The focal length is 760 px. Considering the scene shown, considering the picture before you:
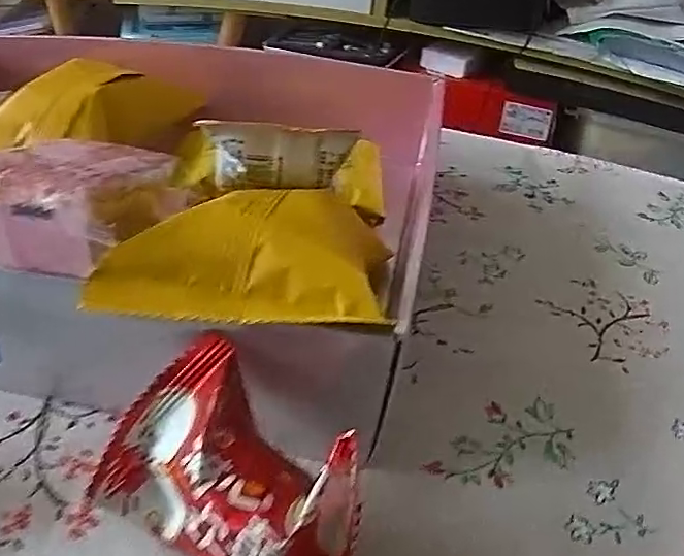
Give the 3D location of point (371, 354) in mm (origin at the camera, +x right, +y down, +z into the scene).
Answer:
(7, 18, 182)

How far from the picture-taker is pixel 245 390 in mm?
183

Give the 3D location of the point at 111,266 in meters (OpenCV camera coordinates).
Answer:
(-0.057, -0.004, 0.185)

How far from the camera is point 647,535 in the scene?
19.8cm

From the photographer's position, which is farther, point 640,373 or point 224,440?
point 640,373

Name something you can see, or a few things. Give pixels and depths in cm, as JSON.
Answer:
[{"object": "floral-clothed table", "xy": [626, 436], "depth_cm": 23.0}, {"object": "red packet", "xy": [235, 497], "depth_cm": 15.7}]

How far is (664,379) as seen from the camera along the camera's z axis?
0.842 ft

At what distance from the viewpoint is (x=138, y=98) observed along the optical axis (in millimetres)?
310

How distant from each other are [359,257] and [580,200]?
0.634 feet

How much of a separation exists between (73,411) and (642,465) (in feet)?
0.565

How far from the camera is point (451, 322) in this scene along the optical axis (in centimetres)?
26.7

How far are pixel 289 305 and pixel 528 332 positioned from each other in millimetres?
117

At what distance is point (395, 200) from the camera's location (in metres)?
0.325

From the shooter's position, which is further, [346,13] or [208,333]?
[346,13]

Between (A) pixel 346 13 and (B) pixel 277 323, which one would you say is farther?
(A) pixel 346 13

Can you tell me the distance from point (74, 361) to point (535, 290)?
174 millimetres

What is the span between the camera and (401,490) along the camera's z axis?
0.658 feet

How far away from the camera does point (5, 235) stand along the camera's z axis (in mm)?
178
